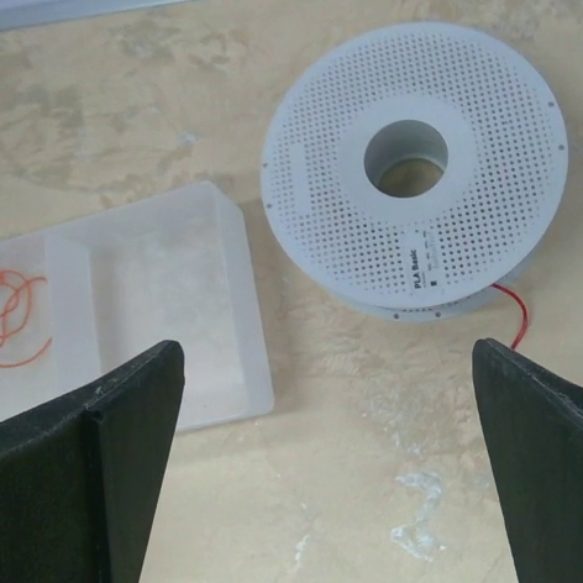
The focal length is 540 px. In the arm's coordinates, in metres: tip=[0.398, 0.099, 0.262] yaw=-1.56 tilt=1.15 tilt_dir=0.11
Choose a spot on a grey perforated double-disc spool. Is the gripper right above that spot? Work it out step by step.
Grey perforated double-disc spool: pixel (425, 94)
Where the gripper would land: (410, 398)
Error right in the image: about 0.025 m
Error up in the image: about 0.193 m
Image right, in the arm's axes = (cos(yaw), sin(yaw)) = (cos(-1.56), sin(-1.56)) = (0.011, -1.000)
Image up, in the arm's axes = (-sin(yaw), cos(yaw)) = (1.000, 0.011)
Move = error right * image right + error up * image up = 0.025 * (0.011, -1.000) + 0.193 * (1.000, 0.011) = (0.193, -0.023) m
New position = tip + move = (0.398, 0.099) + (0.193, -0.023) = (0.591, 0.076) m
Length of the move = sqrt(0.193^2 + (-0.023)^2) = 0.194 m
Lined up (within 0.02 m)? 0.194 >= 0.02, so no
